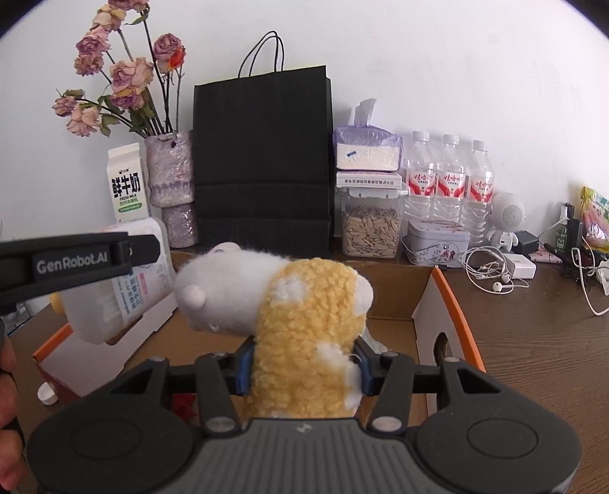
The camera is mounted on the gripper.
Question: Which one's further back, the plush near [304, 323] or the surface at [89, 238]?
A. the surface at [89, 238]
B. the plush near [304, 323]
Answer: B.

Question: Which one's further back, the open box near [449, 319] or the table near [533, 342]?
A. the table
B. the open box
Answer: A.

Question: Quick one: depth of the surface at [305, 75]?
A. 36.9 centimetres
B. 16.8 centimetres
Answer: A.

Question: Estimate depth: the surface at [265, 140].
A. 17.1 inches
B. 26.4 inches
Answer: A.

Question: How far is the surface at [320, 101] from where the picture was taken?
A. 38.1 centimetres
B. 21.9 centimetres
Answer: A.

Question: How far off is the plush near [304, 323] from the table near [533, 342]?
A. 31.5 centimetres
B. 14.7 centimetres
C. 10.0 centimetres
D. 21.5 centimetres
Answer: A.

